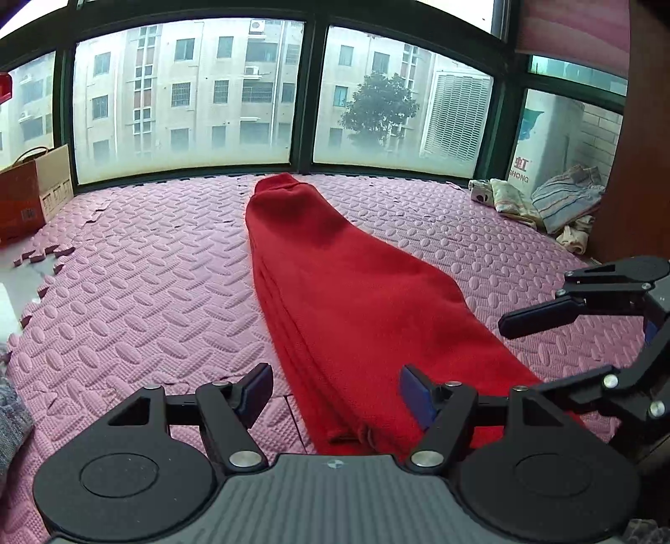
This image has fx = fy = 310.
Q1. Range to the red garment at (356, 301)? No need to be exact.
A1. Roughly 25 cm.

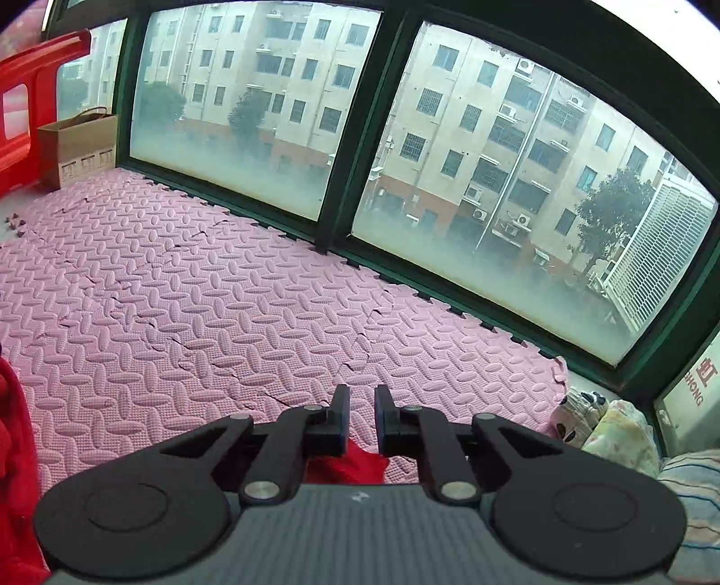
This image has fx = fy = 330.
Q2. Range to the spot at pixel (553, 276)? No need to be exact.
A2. Roughly 47 cm.

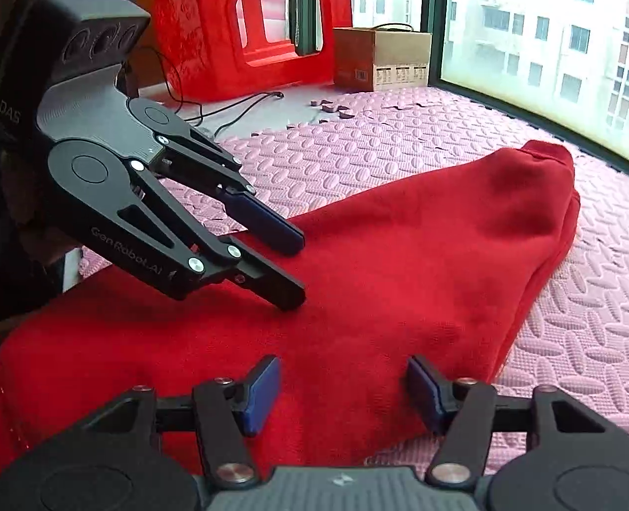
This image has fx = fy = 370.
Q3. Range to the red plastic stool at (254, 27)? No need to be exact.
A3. Roughly 96 cm.

